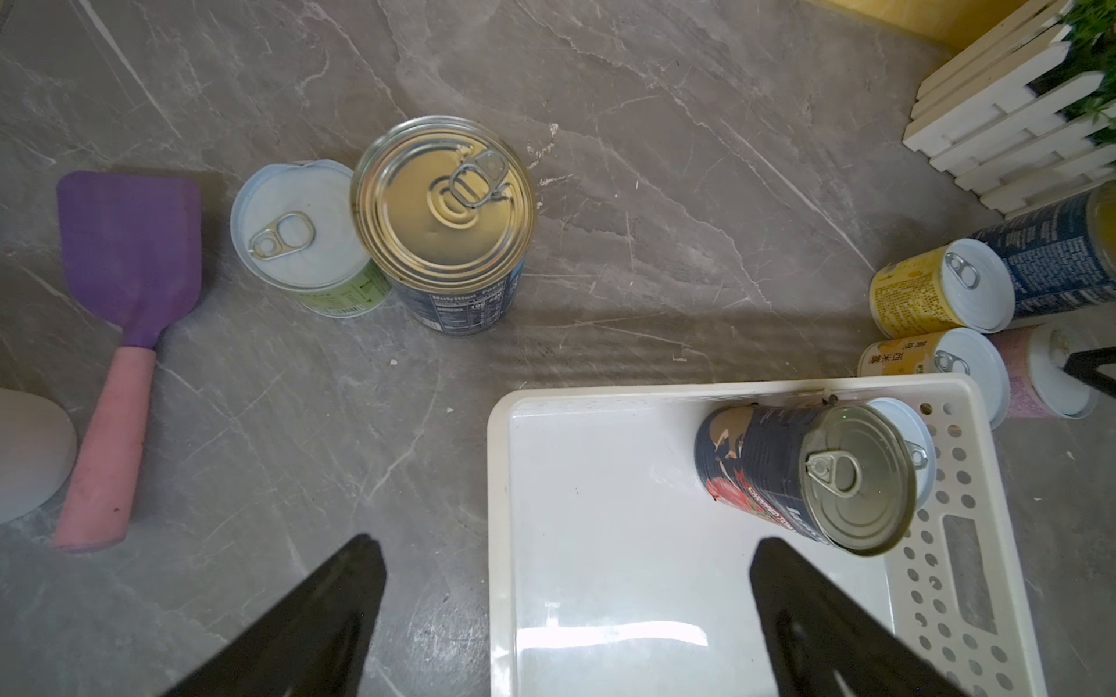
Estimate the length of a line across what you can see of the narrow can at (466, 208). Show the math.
Physical span ≈ 8.4 cm
Endpoints: (383, 269), (524, 167)
Apparent span = sqrt((524 - 383)^2 + (269 - 167)^2) = 174 px
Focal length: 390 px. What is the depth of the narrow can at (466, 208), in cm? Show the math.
Depth = focal length * physical span / apparent span = 390 * 8.4 / 174 = 18.8 cm
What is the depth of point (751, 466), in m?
0.239
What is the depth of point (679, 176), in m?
0.350
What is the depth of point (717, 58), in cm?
38.4
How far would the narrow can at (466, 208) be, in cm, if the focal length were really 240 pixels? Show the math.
Depth = focal length * physical span / apparent span = 240 * 8.4 / 174 = 11.6 cm
